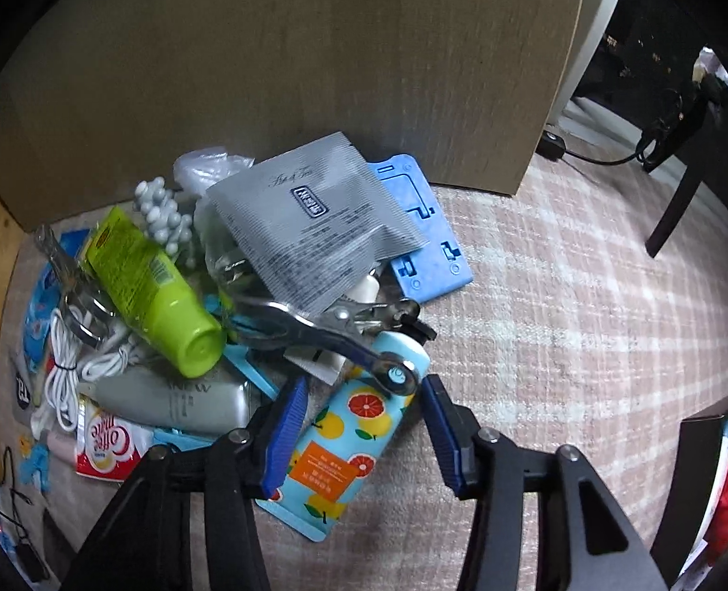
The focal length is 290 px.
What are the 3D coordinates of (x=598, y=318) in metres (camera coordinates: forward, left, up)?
(0.129, -0.138, -0.012)

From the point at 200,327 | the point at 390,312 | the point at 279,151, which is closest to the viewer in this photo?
the point at 200,327

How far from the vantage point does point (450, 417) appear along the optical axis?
3.30 inches

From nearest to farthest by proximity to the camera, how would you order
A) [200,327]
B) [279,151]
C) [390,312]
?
[200,327] → [390,312] → [279,151]

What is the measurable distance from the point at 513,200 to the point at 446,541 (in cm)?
18.8

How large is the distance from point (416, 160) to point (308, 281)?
0.093 m

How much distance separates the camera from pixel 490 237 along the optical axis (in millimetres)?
142

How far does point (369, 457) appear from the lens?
0.098 meters

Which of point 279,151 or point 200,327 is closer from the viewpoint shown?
point 200,327

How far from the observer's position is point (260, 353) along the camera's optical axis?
12.0cm

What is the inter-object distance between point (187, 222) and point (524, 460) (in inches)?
6.14

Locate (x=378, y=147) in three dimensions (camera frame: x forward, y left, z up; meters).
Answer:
(0.136, -0.007, 0.077)

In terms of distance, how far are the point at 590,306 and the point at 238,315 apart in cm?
18.0

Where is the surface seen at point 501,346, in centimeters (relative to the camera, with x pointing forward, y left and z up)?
(12.4, -6.5, -2.4)

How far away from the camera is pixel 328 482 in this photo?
0.307 feet

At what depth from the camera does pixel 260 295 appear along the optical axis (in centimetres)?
9.6

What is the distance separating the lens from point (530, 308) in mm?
130

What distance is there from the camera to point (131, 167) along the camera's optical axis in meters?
0.129

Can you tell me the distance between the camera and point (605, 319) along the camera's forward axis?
12.9 cm

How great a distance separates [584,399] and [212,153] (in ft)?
0.774

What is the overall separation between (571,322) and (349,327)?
121 mm

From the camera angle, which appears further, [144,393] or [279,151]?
[279,151]
